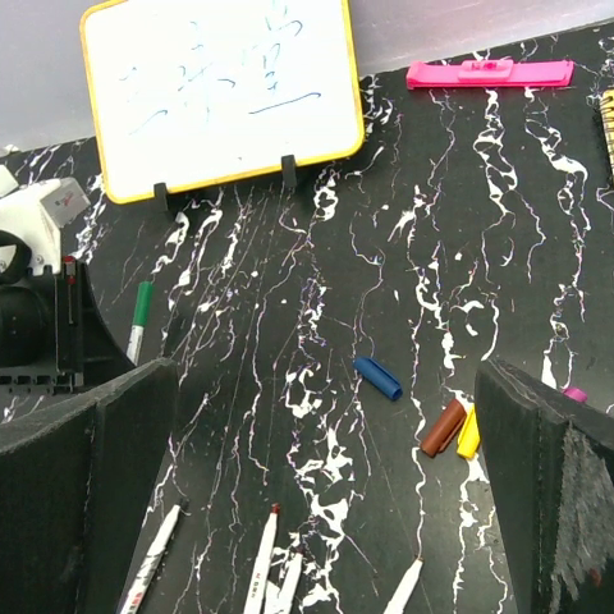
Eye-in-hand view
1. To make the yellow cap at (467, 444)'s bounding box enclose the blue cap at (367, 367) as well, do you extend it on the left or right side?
Left.
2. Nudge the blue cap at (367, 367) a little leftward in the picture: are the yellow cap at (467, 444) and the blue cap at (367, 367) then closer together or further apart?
Further apart.
